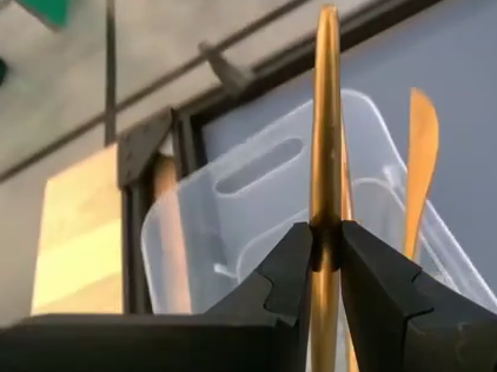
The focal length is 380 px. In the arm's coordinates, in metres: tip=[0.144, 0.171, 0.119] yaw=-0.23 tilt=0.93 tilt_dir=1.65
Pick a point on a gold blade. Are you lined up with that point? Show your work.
Gold blade: pixel (324, 230)
Going straight down, the gripper lands at: (392, 310)
Offset right in the image ≈ 0.003 m
Offset up in the image ≈ -0.001 m
Image right, in the arm's axes = (cos(yaw), sin(yaw)) = (cos(-0.23), sin(-0.23)) = (0.974, -0.228)
Image up, in the arm's axes = (-sin(yaw), cos(yaw)) = (0.228, 0.974)
Move = offset right * image right + offset up * image up = 0.003 * (0.974, -0.228) + (-0.001) * (0.228, 0.974) = (0.003, -0.002) m
New position = tip + move = (0.144, 0.171) + (0.003, -0.002) = (0.147, 0.169) m
Length of the move = sqrt(0.003^2 + (-0.002)^2) = 0.004 m
Lined up (within 0.02 m)? 0.004 < 0.02, so yes
